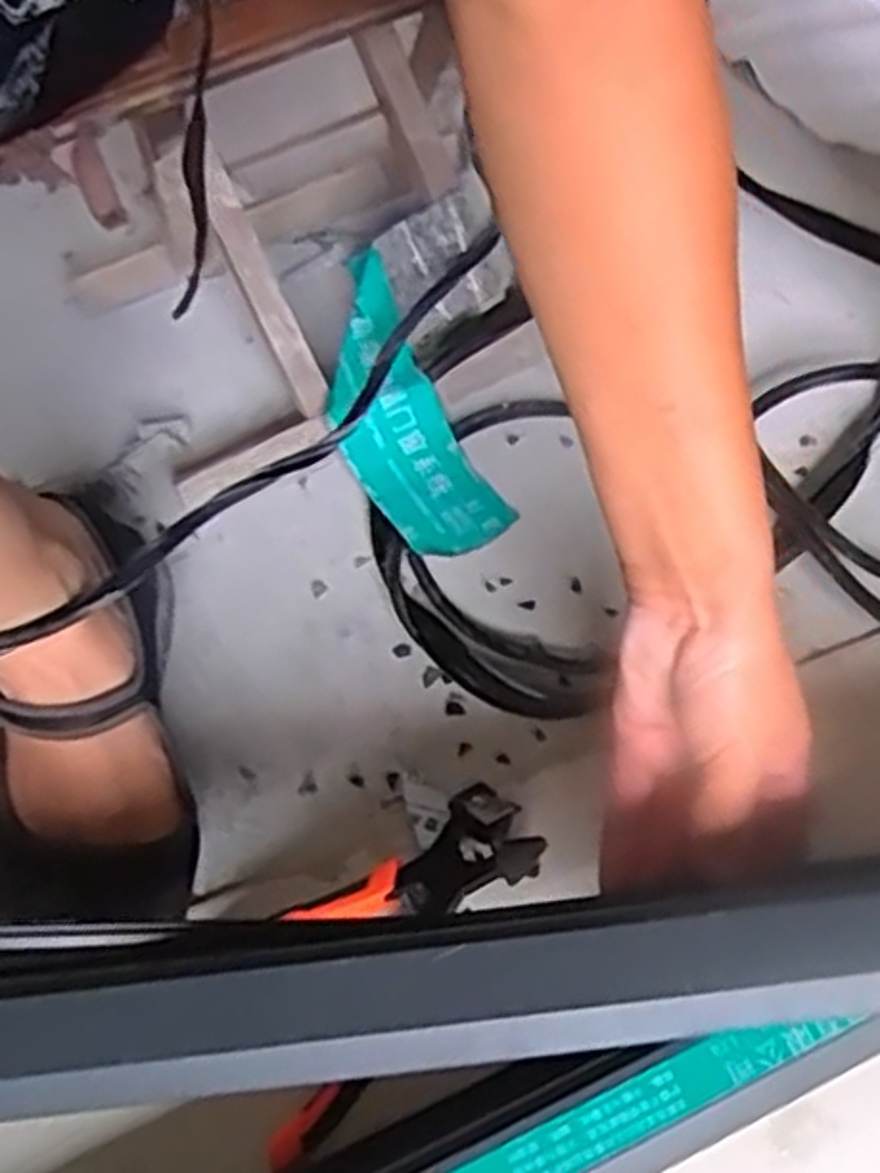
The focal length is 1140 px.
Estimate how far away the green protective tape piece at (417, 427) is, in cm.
67.0
